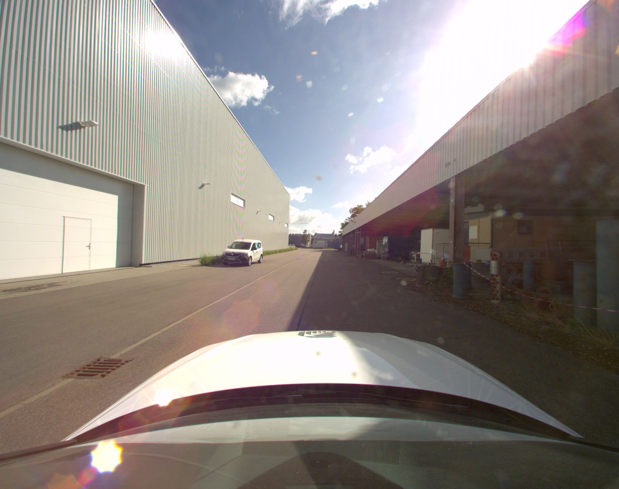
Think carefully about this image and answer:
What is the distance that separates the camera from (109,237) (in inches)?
444

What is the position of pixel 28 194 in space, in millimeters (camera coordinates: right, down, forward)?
(-10073, -1682, 8173)

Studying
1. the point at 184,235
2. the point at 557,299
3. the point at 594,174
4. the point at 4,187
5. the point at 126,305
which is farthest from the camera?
the point at 184,235

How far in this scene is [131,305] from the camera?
224 inches

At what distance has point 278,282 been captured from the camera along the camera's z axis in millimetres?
9668

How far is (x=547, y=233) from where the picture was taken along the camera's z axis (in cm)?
887

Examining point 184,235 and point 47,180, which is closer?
point 47,180

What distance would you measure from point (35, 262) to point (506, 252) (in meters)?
15.8

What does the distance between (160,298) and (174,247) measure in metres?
9.96

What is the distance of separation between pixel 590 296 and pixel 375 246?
78.8 ft

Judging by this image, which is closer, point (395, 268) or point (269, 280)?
point (269, 280)

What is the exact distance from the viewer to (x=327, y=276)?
1107 cm

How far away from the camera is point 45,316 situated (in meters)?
4.71

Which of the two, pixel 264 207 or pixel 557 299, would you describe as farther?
pixel 264 207

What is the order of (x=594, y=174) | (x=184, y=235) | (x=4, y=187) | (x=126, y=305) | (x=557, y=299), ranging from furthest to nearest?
(x=184, y=235)
(x=594, y=174)
(x=4, y=187)
(x=126, y=305)
(x=557, y=299)

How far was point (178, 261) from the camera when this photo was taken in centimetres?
1596

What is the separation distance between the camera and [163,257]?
46.4ft

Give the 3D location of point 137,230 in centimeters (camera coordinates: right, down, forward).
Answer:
(-953, -67, 1254)

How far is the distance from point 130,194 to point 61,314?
9.74m

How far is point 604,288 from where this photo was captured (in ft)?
12.9

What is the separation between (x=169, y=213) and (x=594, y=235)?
1766 centimetres

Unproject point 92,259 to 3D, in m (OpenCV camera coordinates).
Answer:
(-10.02, 0.73, 10.49)

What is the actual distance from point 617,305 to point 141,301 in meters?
10.3
